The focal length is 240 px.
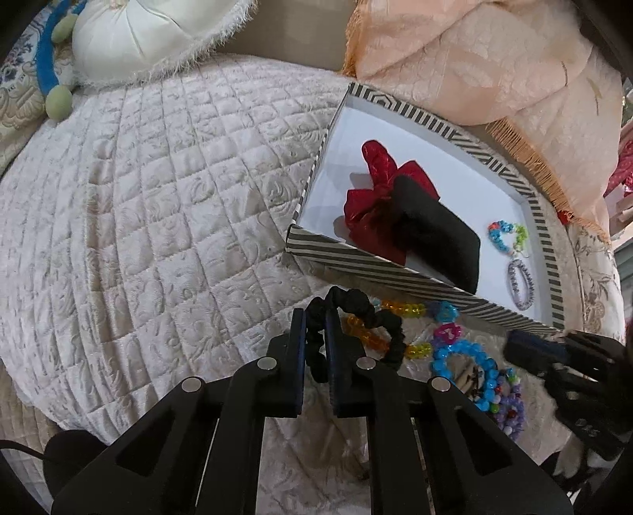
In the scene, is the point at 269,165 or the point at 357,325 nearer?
the point at 357,325

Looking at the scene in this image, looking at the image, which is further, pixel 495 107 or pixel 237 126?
pixel 495 107

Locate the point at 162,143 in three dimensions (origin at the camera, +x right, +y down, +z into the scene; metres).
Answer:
(-0.149, -0.115, 0.188)

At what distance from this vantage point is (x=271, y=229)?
174 mm

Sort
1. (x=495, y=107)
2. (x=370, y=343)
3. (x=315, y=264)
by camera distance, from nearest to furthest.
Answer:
(x=370, y=343) → (x=315, y=264) → (x=495, y=107)

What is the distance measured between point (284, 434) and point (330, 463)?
0.037 meters

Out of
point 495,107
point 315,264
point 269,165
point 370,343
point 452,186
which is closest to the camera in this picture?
point 370,343

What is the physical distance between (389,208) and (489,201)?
0.689 ft

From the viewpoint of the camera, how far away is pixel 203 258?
0.154 meters

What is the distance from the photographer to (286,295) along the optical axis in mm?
155

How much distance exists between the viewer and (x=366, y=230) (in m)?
0.167

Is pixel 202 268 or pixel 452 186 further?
pixel 452 186

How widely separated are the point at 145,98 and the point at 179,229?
23.6cm

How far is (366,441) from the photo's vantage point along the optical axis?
0.123m

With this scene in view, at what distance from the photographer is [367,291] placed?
6.65 inches

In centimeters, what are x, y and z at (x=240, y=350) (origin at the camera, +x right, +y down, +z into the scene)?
(-4.3, 5.3, 13.4)

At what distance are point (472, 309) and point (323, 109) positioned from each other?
0.265 meters

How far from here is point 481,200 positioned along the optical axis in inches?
9.83

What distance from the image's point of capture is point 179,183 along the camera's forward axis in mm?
175

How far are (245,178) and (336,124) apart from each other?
0.122 m

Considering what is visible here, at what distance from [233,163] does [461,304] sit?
0.222 m

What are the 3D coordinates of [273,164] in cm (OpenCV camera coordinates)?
(-3.5, -8.4, 20.2)

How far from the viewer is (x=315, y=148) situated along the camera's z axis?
0.220m
